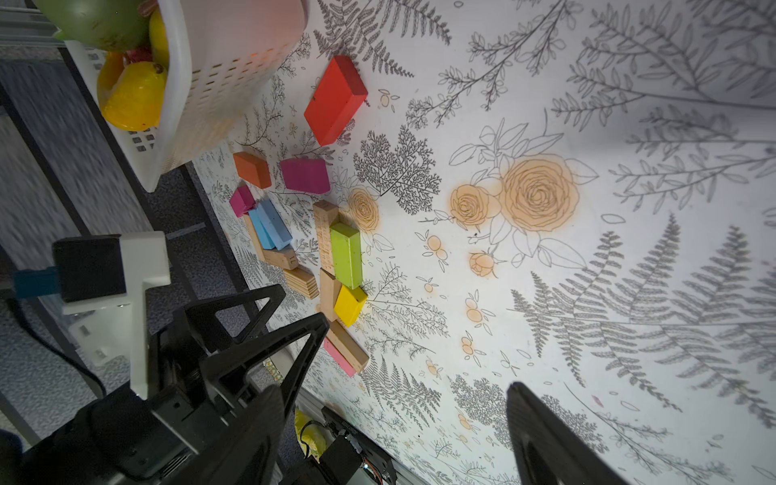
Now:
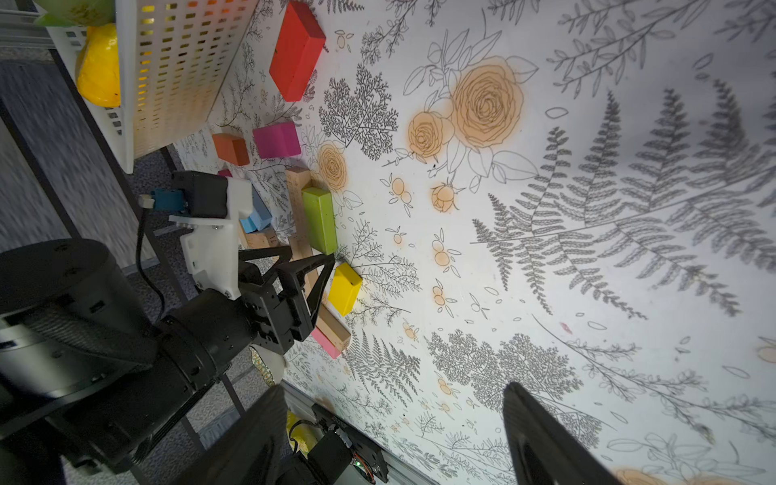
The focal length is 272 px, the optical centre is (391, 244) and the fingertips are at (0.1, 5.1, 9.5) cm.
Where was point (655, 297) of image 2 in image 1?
[693, 396]
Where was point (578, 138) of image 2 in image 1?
[633, 246]
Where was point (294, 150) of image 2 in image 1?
[323, 188]
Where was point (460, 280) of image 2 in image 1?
[492, 337]
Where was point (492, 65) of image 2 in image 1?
[550, 161]
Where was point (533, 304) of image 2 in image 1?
[566, 374]
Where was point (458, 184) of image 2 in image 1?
[499, 256]
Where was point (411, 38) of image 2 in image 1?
[463, 116]
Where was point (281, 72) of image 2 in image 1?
[317, 117]
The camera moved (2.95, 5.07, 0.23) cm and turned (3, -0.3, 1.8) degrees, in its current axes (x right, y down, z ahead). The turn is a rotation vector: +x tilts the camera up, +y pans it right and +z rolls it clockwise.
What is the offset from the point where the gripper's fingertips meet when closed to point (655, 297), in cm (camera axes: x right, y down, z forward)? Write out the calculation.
In image 1: (693, 396)
Lens distortion: small
Without the rotation = (693, 396) rotated by (-3, 0.3, -1.8) degrees = (711, 406)
Shift in y = 406 − 297 = 109 px
Pixels from centre = 406 − 244 = 162 px
Depth = (focal length × move down − pixels from centre × move ahead) / shift = (272 × 5.07 − 162 × 0.23) / 109 = (1379.04 − 37.26) / 109 = 1341.78 / 109 = 12.3 cm
Right of the camera ≈ 11.9 cm
Down from the camera ≈ 2.2 cm
From the fingertips = (right, down, depth) − fingertips = (11.9, 2.2, 12.3) − (0.1, 5.1, 9.5) = (11.8, -2.9, 2.8) cm
If I closed now, would that point be between the fingertips? no
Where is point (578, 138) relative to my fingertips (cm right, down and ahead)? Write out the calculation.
In image 1: (633, 246)
Lens distortion: small
Without the rotation = (633, 246) rotated by (-3, 0.3, -1.8) degrees = (636, 253)
Shift in y = 253 − 138 = 115 px
Pixels from centre = 253 − 244 = 9 px
Depth = (focal length × move down − pixels from centre × move ahead) / shift = (272 × 5.07 − 9 × 0.23) / 115 = (1379.04 − 2.07) / 115 = 1376.97 / 115 = 12.0 cm
Right of the camera ≈ 8.3 cm
Down from the camera ≈ -4.4 cm
From the fingertips = (right, down, depth) − fingertips = (8.3, -4.4, 12.0) − (0.1, 5.1, 9.5) = (8.2, -9.5, 2.5) cm
If I closed now, would that point be between the fingertips? no
